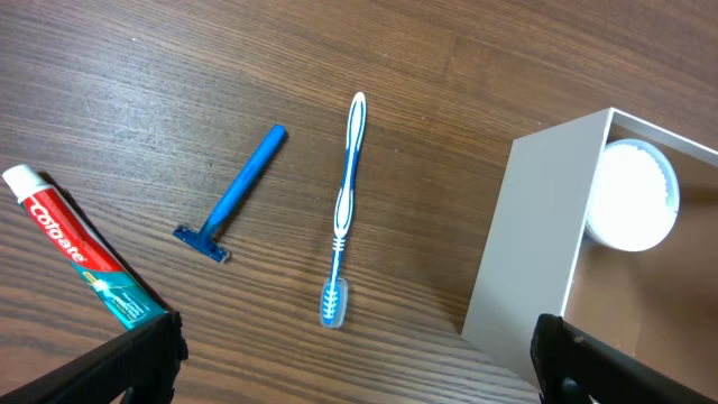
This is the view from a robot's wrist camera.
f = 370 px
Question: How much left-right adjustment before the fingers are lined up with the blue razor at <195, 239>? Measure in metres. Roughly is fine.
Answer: Left 0.12 metres

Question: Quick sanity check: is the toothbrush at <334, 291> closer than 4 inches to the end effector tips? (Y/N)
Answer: N

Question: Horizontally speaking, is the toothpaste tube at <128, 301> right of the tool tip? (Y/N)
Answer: N

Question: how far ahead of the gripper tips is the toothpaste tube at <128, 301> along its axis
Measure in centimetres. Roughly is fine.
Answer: Roughly 13 centimetres

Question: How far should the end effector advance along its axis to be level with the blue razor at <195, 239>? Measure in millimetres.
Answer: Roughly 154 millimetres

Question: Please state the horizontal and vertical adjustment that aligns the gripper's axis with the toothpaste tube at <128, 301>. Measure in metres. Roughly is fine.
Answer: Left 0.16 metres, down 0.10 metres

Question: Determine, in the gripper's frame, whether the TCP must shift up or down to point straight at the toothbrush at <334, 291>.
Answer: Down

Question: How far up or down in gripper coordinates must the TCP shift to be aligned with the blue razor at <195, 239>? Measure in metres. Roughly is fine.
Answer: Down 0.07 metres

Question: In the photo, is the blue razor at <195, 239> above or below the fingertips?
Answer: Above

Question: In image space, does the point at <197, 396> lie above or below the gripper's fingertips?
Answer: Below

